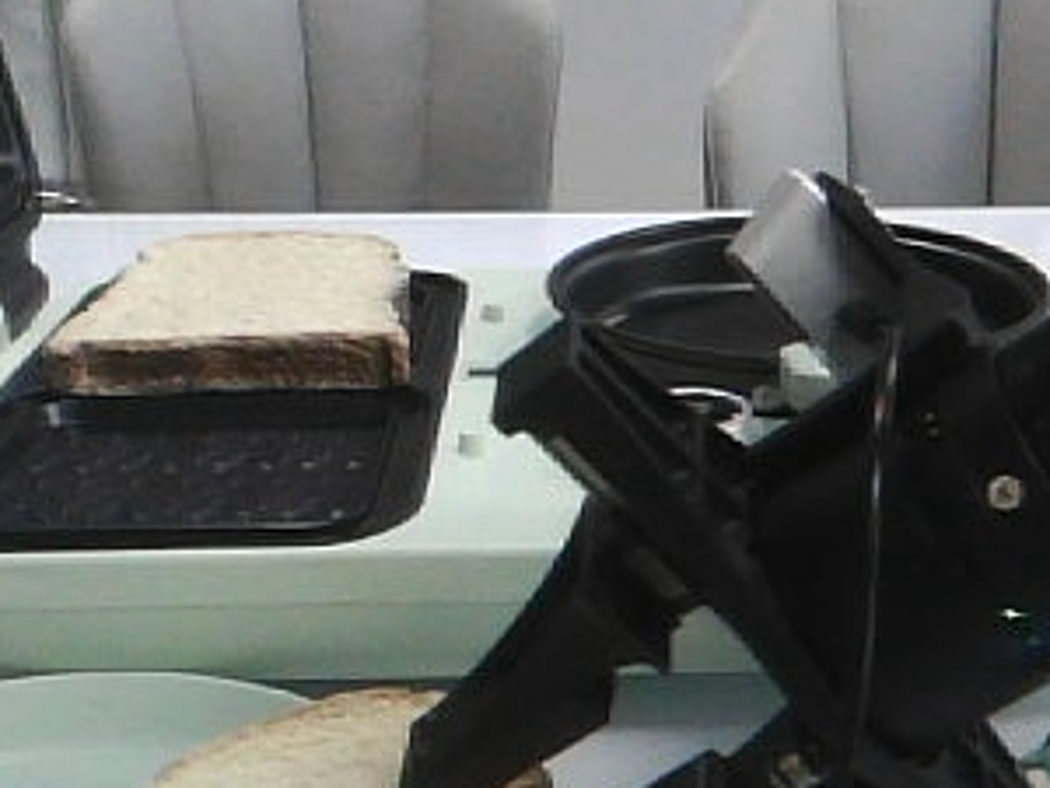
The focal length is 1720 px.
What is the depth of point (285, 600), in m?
0.424
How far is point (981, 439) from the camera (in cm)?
29.1
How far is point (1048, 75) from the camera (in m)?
1.395
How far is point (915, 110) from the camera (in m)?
1.397
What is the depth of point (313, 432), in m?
0.515
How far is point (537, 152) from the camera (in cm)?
176.1
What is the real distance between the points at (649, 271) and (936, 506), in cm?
35.1
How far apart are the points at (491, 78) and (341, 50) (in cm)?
17.2
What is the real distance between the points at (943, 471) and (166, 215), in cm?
154.3
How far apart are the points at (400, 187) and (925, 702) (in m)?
1.598
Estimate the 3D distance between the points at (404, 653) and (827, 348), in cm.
13.7
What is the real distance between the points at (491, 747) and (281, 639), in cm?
11.4
